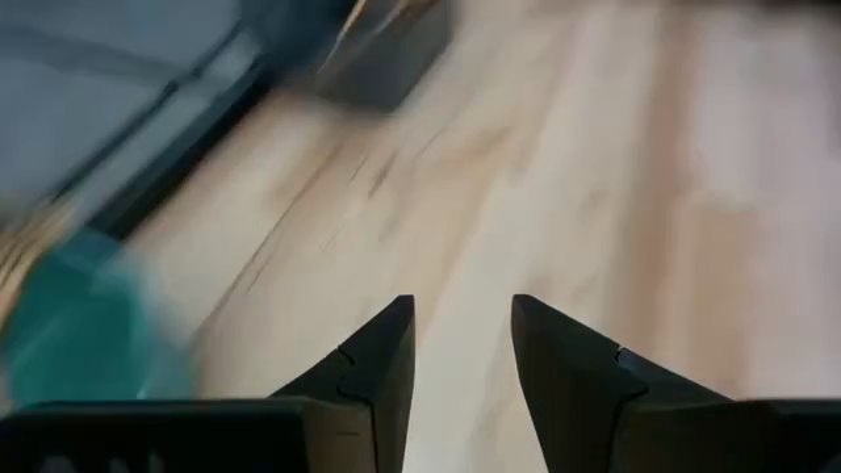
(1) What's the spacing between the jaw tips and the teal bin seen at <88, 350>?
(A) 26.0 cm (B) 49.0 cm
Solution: A
